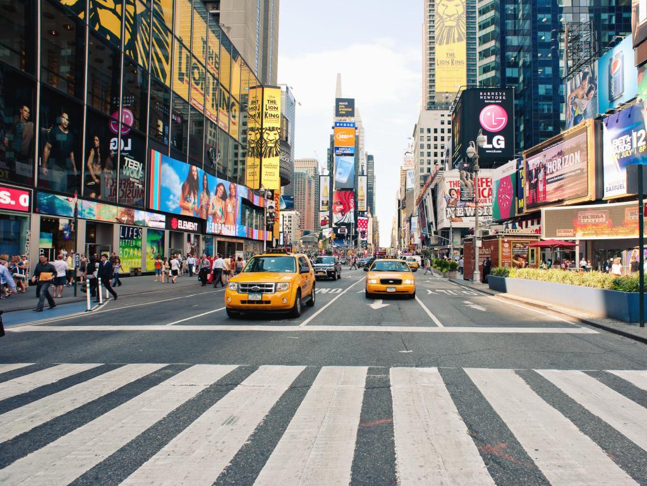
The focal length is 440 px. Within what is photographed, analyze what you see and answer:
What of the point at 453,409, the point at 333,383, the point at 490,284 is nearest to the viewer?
the point at 453,409

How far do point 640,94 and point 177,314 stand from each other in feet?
114

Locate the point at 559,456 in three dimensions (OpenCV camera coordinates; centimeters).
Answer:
(183, 166, 344)

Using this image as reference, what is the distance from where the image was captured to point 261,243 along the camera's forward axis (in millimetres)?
69125

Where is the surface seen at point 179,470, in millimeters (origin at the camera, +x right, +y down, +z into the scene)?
(-1036, 1637, 3188)

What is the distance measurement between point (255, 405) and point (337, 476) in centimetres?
173

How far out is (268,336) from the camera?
28.8 feet

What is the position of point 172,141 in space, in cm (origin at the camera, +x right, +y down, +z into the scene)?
(-1333, -897, 3912)

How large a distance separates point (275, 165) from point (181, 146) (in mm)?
20369

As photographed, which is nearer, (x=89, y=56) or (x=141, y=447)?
(x=141, y=447)

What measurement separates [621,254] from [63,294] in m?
35.4

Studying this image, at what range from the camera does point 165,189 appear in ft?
122

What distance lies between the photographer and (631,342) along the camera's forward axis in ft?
27.9

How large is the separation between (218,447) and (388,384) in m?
2.50

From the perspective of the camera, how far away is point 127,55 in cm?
3173

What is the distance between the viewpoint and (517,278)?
59.8 ft

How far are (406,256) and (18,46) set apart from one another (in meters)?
48.7

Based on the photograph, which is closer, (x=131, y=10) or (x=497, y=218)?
(x=131, y=10)

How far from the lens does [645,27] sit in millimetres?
29875

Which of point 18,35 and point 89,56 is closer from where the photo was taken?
point 18,35

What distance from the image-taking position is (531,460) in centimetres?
337

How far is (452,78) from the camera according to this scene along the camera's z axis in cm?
7812

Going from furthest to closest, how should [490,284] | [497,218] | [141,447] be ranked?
[497,218], [490,284], [141,447]
